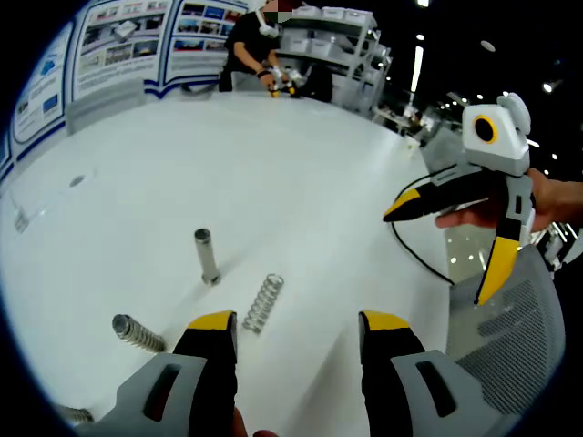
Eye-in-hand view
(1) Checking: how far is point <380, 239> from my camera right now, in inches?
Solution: Close to 9.5 inches.
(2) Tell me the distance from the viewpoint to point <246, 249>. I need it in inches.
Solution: The depth is 7.2 inches.
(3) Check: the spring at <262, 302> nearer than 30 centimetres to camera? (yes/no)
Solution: yes
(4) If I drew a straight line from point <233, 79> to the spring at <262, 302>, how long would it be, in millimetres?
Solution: Looks like 1306 millimetres.
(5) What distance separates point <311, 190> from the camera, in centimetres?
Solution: It's 28.5 centimetres away.
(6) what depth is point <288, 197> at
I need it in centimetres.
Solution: 26.0 centimetres from the camera.
